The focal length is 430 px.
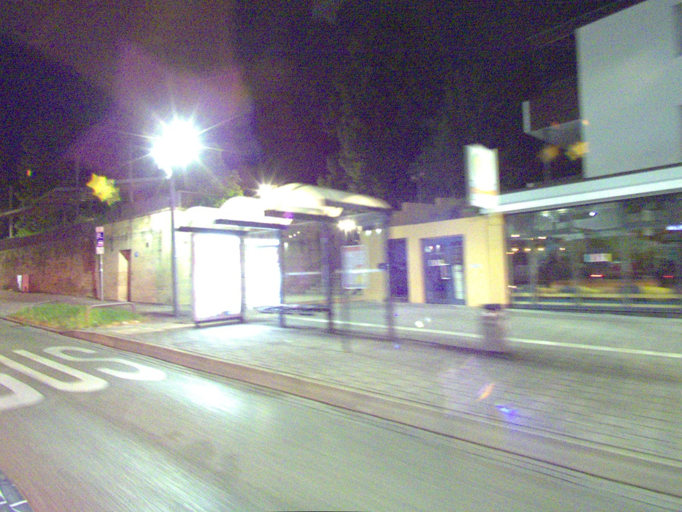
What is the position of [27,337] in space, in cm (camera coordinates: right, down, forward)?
(-708, 179, 927)

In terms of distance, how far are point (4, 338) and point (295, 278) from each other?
1154 centimetres

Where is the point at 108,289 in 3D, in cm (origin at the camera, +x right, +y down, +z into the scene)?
(-1026, 141, 1828)

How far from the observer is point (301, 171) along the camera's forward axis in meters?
58.0

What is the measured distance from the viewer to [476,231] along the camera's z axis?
43.3ft

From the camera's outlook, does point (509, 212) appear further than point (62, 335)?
Yes

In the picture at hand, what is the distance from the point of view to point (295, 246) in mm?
19565

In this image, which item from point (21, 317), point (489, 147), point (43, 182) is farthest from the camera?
point (43, 182)

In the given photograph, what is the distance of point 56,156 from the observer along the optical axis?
47649 millimetres

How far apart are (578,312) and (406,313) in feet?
14.5

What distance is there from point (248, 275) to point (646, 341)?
27.1 ft

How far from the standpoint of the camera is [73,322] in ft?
34.7

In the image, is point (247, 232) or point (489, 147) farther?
point (247, 232)

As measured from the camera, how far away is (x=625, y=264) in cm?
1329

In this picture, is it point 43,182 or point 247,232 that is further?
point 43,182

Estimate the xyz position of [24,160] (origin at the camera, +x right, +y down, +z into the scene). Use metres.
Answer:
(-35.59, -10.42, 46.15)

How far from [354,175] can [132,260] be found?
1425 centimetres

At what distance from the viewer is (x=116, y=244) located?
1805 centimetres

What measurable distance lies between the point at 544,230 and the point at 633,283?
363cm

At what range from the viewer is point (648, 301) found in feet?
34.9

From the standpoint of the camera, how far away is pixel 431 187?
74.2 ft

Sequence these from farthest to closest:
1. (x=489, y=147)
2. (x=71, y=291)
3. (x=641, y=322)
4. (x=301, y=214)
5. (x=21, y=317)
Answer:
(x=71, y=291), (x=21, y=317), (x=641, y=322), (x=301, y=214), (x=489, y=147)

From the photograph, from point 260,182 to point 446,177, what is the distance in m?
44.6
